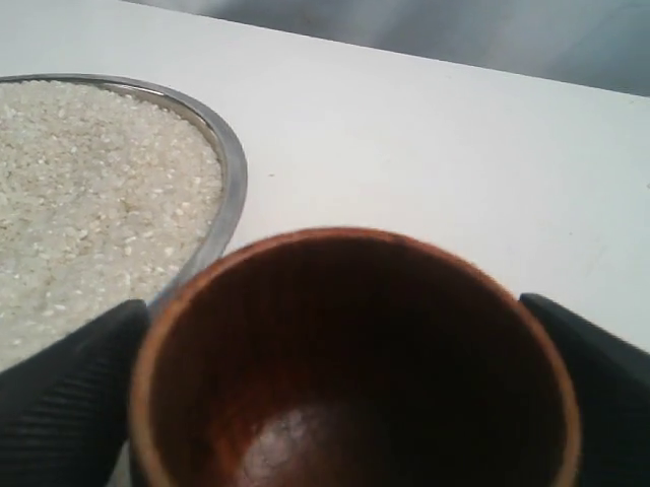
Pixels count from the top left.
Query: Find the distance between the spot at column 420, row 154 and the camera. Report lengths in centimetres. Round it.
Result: The camera is 27 centimetres from the spot at column 420, row 154.
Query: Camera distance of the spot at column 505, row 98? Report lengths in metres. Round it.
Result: 0.33 metres from the camera.
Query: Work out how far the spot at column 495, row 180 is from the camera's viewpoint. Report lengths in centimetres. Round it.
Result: I'd say 26 centimetres.
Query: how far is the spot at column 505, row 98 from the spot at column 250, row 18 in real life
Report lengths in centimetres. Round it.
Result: 44 centimetres or so.
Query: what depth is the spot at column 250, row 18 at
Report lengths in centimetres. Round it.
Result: That's 67 centimetres.
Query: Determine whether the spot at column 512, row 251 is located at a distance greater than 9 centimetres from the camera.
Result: Yep
